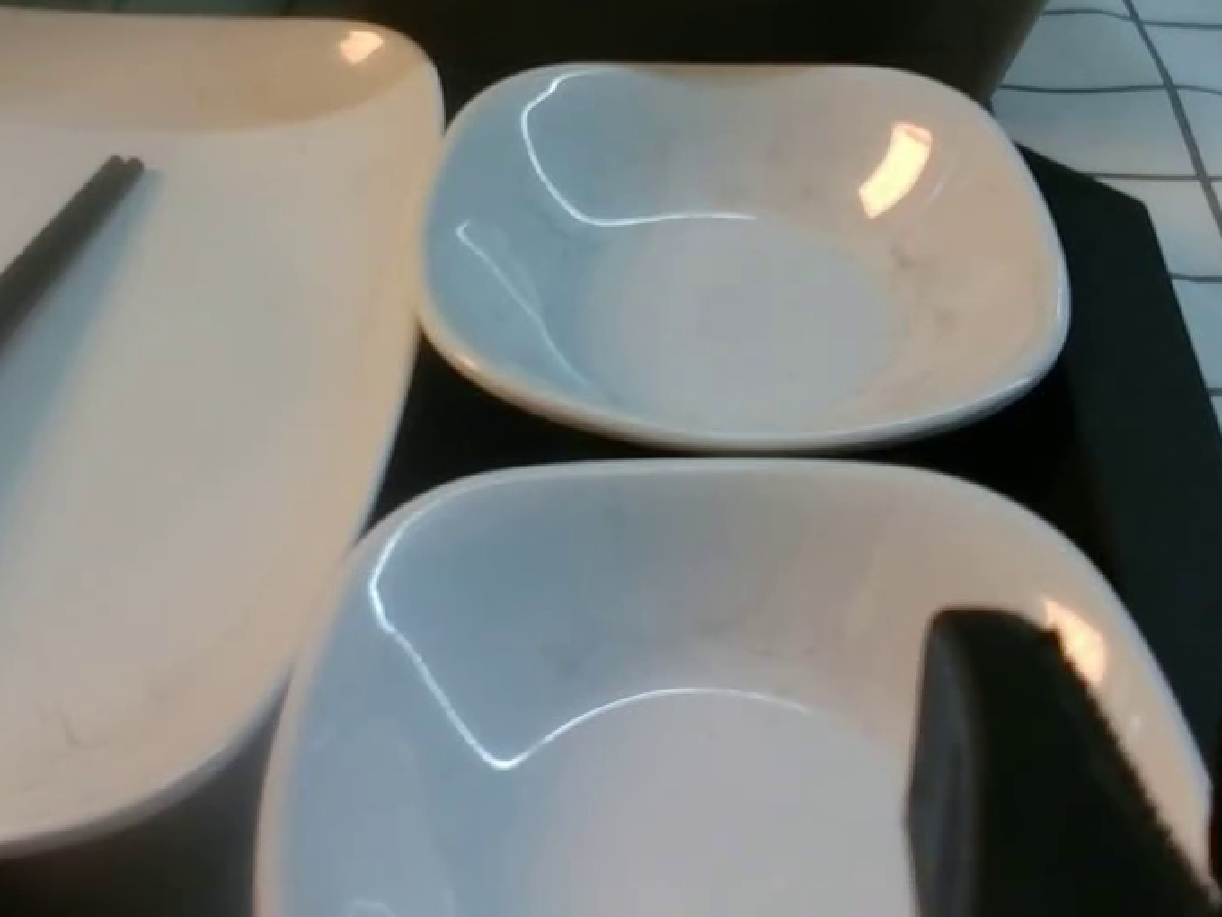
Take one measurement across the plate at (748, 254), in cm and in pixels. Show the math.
Physical span ≈ 12.8 cm
Edge pixels: (425, 257), (1063, 261)
Span in pixels = √((1063 - 425)² + (261 - 257)²) = 638 px
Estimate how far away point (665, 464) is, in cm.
29.5
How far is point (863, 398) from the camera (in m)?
0.34
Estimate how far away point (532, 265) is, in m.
0.37
